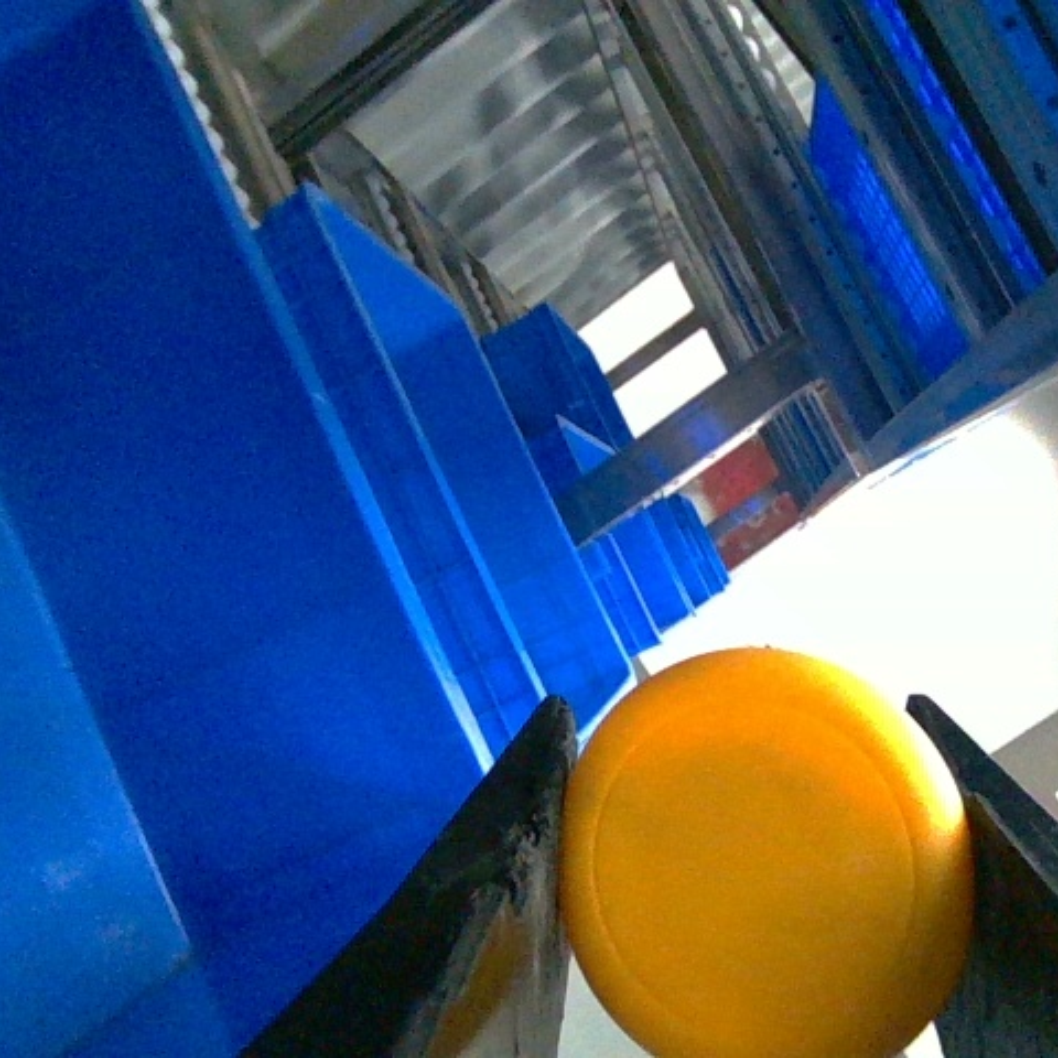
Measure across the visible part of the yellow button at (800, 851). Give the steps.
Actual size ≈ 3.7 cm
Edge pixels: (563, 851), (970, 851)
Size in pixels = 970 - 563 = 407 px
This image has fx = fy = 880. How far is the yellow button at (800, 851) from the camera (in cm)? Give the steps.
Depth = focal length * actual size / size in pixels = 880 * 3.7 / 407 = 8.0 cm
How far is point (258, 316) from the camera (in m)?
0.380
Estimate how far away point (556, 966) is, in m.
0.091
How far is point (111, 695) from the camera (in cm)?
38.7
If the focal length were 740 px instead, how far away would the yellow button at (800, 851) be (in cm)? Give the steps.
Depth = focal length * actual size / size in pixels = 740 * 3.7 / 407 = 6.7 cm
